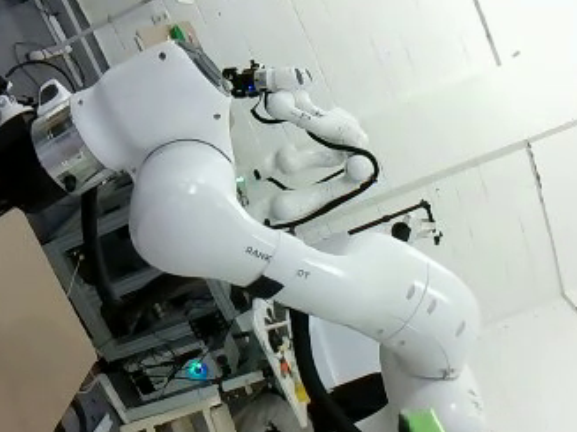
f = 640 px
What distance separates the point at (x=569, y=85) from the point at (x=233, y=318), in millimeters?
approximately 3001 mm
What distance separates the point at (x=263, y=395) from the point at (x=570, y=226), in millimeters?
approximately 2753 mm
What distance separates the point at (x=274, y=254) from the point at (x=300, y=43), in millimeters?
approximately 3697 mm
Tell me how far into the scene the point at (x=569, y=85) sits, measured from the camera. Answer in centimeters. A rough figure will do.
approximately 411 cm
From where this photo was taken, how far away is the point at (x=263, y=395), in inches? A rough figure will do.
approximately 116 in
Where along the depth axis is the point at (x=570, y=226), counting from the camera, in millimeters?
approximately 4418 mm
